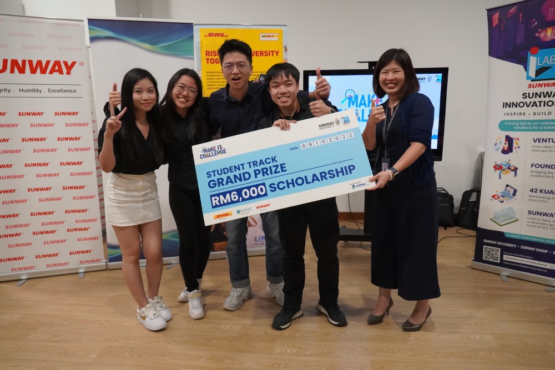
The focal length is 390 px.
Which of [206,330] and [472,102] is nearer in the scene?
[206,330]

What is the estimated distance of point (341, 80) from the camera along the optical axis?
372cm

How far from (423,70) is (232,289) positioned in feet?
8.36

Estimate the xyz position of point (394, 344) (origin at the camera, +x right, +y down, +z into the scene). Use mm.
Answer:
(653, 893, 2189)

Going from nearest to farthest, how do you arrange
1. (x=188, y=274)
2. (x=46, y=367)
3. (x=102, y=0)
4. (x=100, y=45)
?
1. (x=46, y=367)
2. (x=188, y=274)
3. (x=100, y=45)
4. (x=102, y=0)

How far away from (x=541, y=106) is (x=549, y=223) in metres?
0.87

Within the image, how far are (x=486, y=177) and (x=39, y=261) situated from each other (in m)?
3.74

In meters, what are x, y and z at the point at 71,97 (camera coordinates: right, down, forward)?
(-1.64, -0.70, 3.13)

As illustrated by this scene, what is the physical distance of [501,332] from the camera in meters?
2.31

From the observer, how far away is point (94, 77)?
10.2 feet

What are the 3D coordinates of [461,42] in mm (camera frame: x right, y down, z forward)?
(2075, -1603, 4422)

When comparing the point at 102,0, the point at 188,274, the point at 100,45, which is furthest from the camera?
the point at 102,0

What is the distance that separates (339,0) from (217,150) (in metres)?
3.23

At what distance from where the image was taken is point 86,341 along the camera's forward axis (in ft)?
7.52

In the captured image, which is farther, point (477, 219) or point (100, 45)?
point (477, 219)

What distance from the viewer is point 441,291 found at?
2.88m

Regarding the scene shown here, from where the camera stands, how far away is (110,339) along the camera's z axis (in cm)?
230

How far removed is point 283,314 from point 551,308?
180 cm

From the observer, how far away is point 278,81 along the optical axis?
2035 mm

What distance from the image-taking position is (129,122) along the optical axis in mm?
2189

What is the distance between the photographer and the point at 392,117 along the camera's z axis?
2113 mm

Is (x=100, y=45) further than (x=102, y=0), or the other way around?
(x=102, y=0)

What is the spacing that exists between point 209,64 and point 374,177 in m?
2.01
